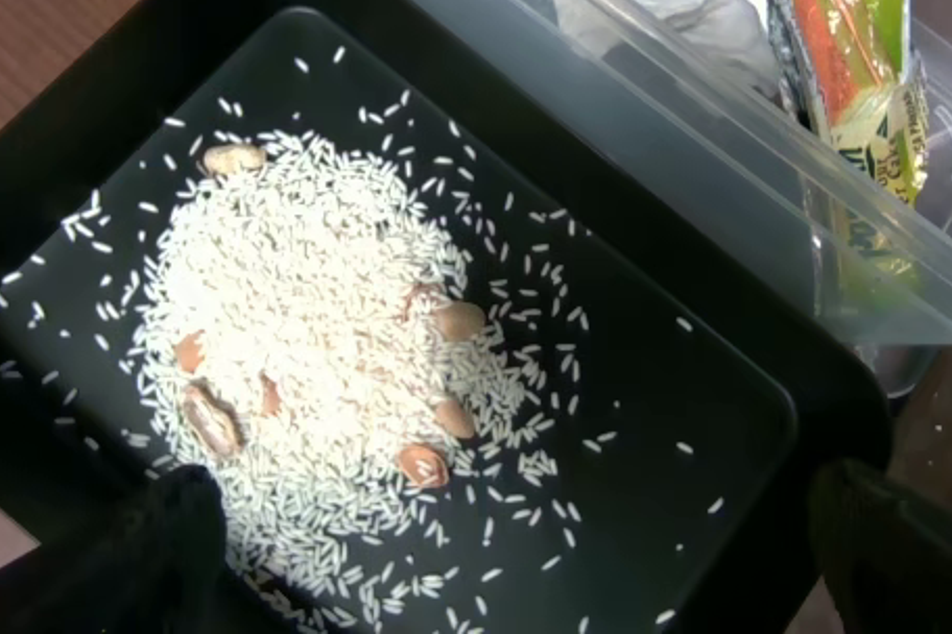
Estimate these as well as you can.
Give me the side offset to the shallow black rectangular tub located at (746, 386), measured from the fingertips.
Right 3.3 inches
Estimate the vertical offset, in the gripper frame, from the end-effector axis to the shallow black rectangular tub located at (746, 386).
Down 3.0 inches
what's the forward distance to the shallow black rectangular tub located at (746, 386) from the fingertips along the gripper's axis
5.1 inches
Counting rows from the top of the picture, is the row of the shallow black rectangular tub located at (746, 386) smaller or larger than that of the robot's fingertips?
Smaller
